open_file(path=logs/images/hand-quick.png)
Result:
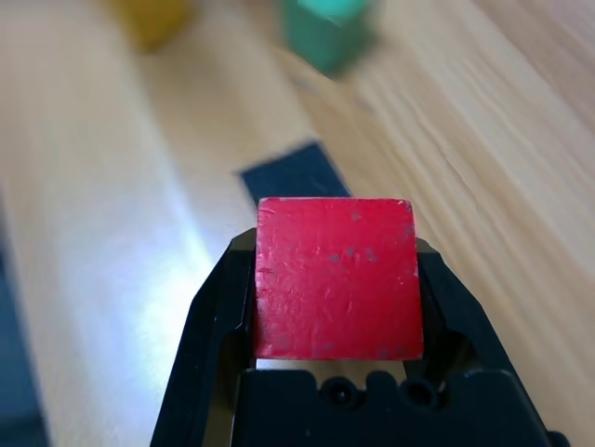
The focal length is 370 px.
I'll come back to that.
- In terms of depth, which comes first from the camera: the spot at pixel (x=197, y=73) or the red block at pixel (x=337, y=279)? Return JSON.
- {"value": "red block at pixel (x=337, y=279)"}
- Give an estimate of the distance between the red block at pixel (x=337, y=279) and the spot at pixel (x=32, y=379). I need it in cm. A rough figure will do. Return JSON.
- {"value_cm": 15}
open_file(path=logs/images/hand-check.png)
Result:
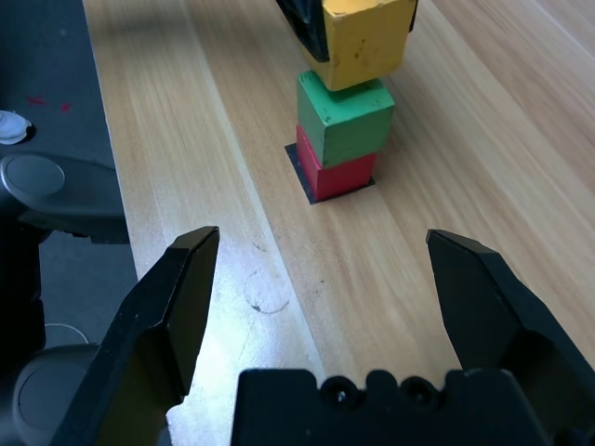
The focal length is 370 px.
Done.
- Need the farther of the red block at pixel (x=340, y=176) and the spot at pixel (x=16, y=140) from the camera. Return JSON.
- {"value": "spot at pixel (x=16, y=140)"}
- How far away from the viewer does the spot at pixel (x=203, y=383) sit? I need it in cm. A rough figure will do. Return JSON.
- {"value_cm": 20}
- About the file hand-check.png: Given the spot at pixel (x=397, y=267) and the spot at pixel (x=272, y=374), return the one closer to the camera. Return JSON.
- {"value": "spot at pixel (x=272, y=374)"}
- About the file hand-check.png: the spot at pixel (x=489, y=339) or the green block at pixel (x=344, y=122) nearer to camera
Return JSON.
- {"value": "spot at pixel (x=489, y=339)"}
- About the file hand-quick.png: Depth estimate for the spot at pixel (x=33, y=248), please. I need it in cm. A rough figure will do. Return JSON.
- {"value_cm": 18}
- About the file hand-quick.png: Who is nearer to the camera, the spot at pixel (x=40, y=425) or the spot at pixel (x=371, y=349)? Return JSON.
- {"value": "spot at pixel (x=371, y=349)"}
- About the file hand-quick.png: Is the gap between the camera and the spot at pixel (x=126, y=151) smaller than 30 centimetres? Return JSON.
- {"value": true}
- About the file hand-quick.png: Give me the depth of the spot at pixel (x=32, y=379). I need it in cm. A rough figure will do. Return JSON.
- {"value_cm": 16}
